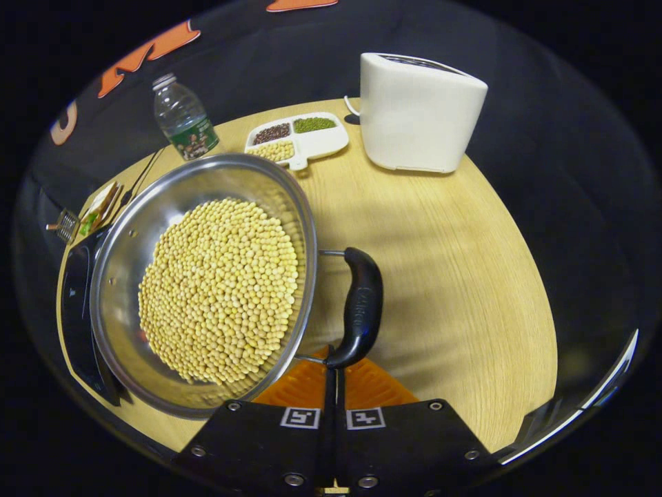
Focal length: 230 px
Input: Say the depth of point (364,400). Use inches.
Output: 3.0 in
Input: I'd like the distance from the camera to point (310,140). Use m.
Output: 0.279 m
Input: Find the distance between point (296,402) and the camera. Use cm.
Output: 7.5 cm
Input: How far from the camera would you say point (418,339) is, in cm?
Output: 15.3 cm
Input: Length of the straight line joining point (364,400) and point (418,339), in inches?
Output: 3.8 in
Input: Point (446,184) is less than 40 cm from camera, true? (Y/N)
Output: Y
